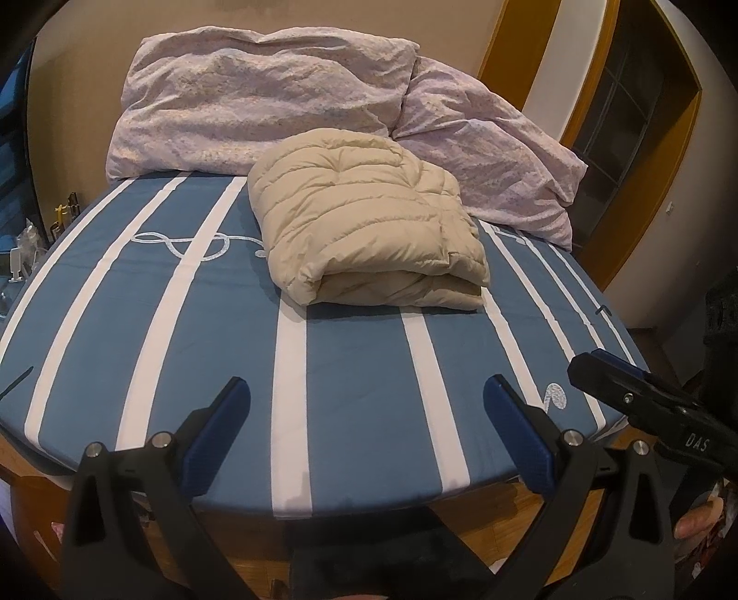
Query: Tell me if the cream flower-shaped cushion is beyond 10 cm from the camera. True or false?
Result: not in this picture
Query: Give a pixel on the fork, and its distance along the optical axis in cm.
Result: not in the image
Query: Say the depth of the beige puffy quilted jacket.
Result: 26.2 cm
